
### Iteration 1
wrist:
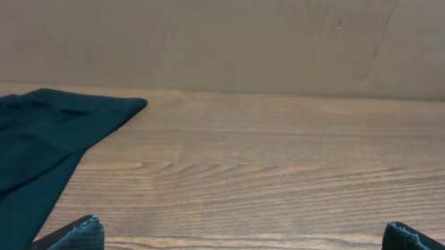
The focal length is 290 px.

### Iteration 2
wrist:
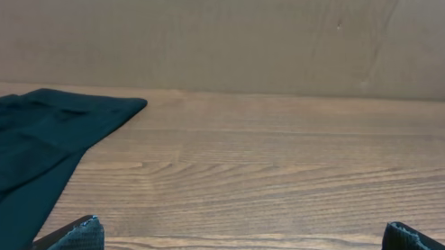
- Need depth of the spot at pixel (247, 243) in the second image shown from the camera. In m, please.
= 0.288
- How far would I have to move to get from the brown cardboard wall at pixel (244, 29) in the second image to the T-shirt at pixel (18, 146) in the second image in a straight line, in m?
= 0.402
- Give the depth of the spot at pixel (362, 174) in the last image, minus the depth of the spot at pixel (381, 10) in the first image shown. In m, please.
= -0.149
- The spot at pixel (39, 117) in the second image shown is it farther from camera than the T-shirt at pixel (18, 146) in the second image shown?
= yes
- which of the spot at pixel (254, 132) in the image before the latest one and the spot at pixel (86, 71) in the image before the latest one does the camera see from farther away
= spot at pixel (86, 71) in the image before the latest one
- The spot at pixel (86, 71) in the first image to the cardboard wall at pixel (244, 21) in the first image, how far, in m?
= 0.323
